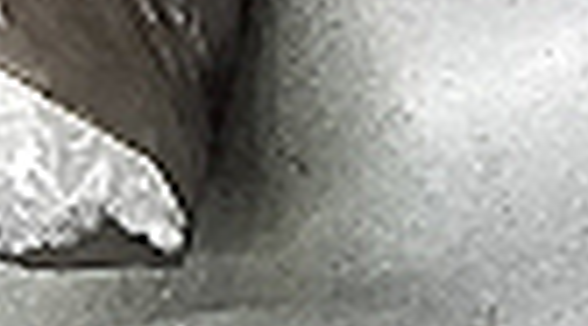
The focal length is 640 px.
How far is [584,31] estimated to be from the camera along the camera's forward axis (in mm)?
380

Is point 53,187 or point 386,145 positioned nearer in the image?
point 53,187

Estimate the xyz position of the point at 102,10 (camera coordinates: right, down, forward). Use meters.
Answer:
(-0.112, -0.088, 0.383)

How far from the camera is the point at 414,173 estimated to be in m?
0.435

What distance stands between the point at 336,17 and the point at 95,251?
0.256m

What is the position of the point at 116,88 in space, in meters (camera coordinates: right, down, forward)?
(-0.101, -0.042, 0.369)

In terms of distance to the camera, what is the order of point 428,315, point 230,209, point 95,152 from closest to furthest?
point 95,152, point 428,315, point 230,209

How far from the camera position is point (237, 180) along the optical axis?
536 millimetres

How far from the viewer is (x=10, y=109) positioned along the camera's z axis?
354 millimetres

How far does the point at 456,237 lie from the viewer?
410mm

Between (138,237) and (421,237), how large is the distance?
0.215m

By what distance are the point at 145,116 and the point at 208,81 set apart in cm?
10.4

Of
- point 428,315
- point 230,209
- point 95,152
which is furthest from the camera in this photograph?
point 230,209

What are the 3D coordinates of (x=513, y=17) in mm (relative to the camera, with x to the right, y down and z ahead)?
(136, -89, 408)

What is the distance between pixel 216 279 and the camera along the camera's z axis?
53.8cm

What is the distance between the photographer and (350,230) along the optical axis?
46.0 cm

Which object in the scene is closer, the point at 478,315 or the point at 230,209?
the point at 478,315

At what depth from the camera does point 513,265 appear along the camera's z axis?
38.5cm

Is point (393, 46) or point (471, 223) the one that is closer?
point (471, 223)

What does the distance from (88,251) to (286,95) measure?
0.646 feet

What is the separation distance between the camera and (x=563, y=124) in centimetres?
38.0

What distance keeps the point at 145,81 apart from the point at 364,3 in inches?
7.09
